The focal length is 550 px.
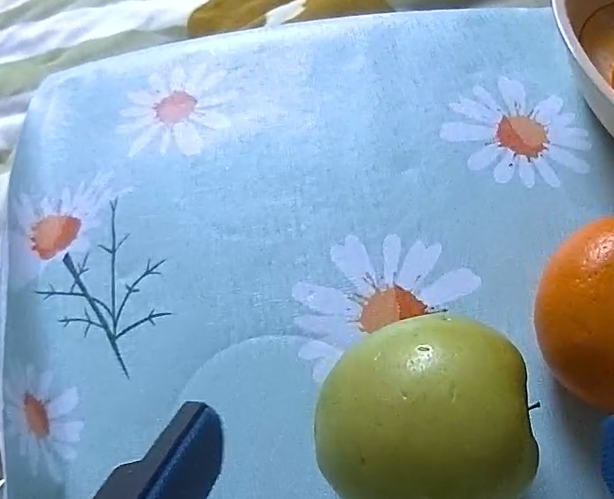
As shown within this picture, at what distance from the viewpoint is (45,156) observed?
0.696 feet

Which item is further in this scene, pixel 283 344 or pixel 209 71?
pixel 209 71

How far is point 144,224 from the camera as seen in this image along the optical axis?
19.4 centimetres

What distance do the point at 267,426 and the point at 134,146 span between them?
12.5 centimetres

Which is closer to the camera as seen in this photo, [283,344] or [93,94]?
[283,344]

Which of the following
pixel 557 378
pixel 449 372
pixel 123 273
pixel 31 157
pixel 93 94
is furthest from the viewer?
pixel 93 94

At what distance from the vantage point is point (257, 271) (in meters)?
0.180

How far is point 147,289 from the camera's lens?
0.180 meters

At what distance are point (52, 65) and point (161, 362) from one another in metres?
0.512

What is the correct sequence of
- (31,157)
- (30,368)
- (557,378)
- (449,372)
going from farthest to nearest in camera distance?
(31,157) → (30,368) → (557,378) → (449,372)

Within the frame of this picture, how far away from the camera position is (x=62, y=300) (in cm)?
18.0

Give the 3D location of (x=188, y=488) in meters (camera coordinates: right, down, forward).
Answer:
(-0.024, 0.045, 0.096)

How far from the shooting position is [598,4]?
22.9cm

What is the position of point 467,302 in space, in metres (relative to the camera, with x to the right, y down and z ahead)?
(0.051, 0.017, 0.168)

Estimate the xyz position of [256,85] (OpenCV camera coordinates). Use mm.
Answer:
(-23, -70, 226)

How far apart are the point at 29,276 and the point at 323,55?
0.153 meters

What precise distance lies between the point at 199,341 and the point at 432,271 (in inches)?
3.08

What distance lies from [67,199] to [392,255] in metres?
0.128

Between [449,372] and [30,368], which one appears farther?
[30,368]

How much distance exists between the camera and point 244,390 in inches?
6.29

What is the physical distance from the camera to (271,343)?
16.7 cm

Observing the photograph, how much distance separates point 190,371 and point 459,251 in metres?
0.096

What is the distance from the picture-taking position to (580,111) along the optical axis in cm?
20.7
